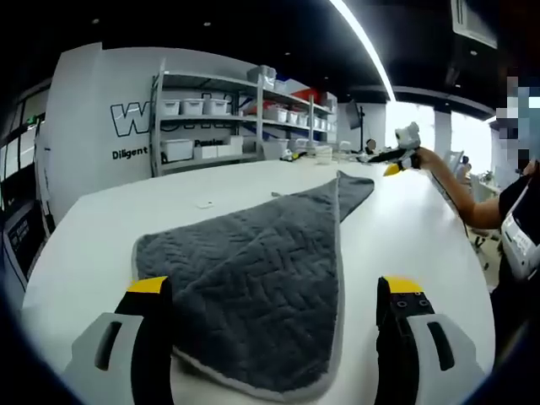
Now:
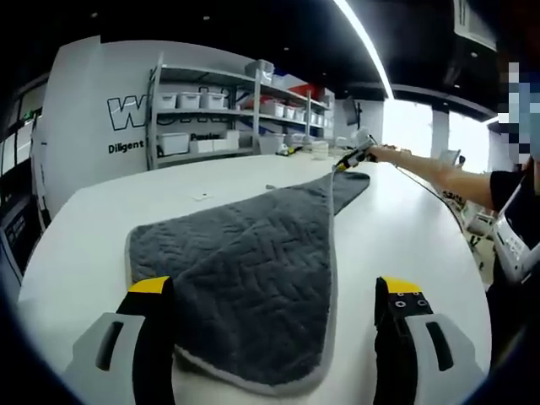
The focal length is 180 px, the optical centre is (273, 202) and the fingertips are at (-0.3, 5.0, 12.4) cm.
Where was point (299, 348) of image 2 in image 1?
[306, 356]
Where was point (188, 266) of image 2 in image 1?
[196, 276]
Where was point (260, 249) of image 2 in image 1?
[267, 259]
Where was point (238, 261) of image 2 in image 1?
[245, 271]
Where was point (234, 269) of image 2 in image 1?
[241, 279]
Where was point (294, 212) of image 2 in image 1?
[298, 220]
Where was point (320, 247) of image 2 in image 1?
[326, 256]
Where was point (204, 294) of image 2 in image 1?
[211, 305]
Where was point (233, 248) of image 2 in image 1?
[240, 258]
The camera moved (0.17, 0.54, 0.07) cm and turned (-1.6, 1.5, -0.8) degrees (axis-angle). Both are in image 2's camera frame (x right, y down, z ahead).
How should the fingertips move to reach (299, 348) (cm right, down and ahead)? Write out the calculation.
In image 1: (306, 356)
Lens distortion: too large to triangulate
Depth ≈ 9.5 cm
Right of the camera ≈ 1.8 cm
Down from the camera ≈ 10.4 cm
Offset = (right, down, depth) - fingertips = (1.8, 10.4, 9.5) - (-0.3, 5.0, 12.4) = (2.1, 5.4, -2.9) cm
Between the fingers? no
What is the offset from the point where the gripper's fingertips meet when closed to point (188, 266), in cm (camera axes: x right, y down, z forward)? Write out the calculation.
In image 1: (196, 276)
Lens distortion: too large to triangulate
Depth ≈ 17.2 cm
Right of the camera ≈ -9.3 cm
Down from the camera ≈ 7.0 cm
Offset = (right, down, depth) - fingertips = (-9.3, 7.0, 17.2) - (-0.3, 5.0, 12.4) = (-9.0, 2.0, 4.8) cm
Between the fingers? no
